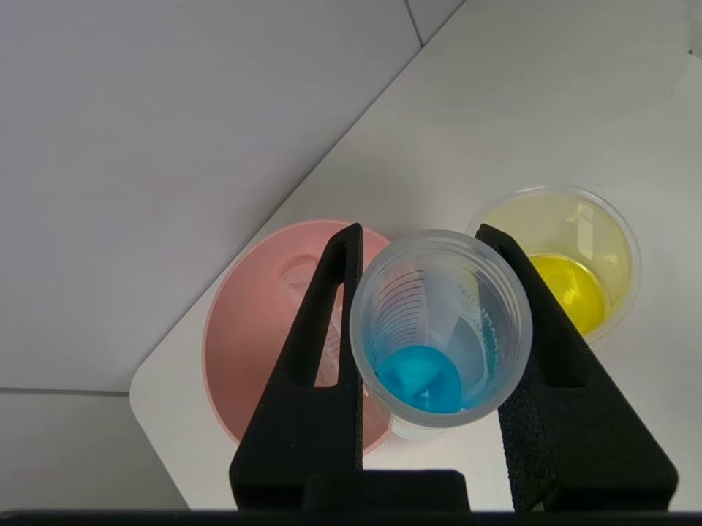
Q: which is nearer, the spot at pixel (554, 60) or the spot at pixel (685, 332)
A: The spot at pixel (685, 332) is closer to the camera.
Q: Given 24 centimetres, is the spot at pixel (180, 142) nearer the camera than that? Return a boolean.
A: false
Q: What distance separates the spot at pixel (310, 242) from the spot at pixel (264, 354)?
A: ~8.8 centimetres
